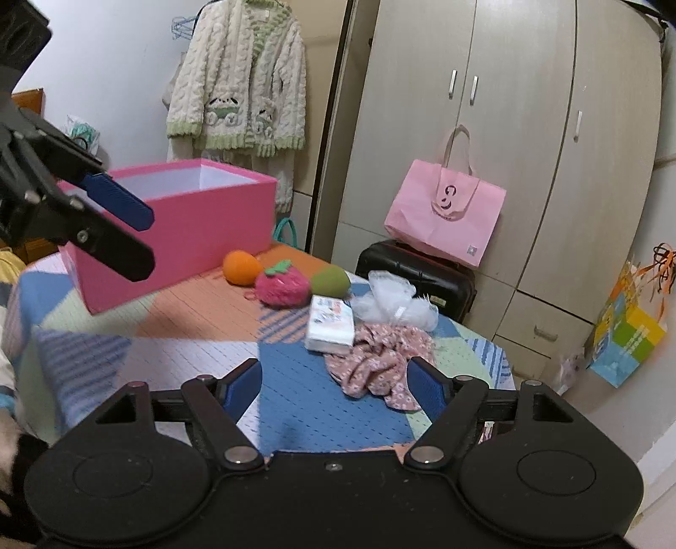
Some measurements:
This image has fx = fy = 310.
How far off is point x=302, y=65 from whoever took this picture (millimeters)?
991
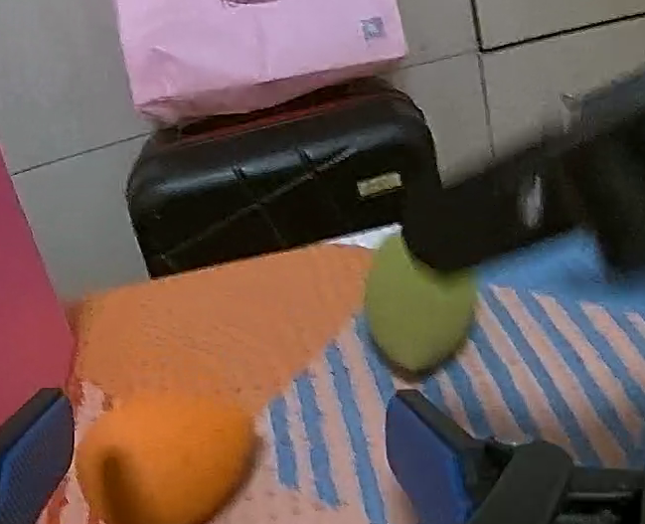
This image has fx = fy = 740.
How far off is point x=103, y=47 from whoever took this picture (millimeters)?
895
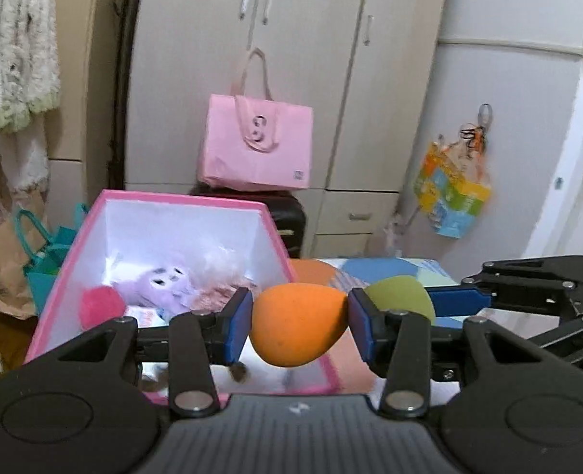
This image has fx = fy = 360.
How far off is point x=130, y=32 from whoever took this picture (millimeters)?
884
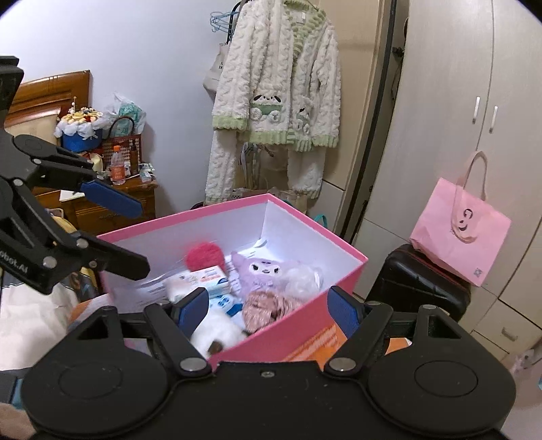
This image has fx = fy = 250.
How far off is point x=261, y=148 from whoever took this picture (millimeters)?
1395
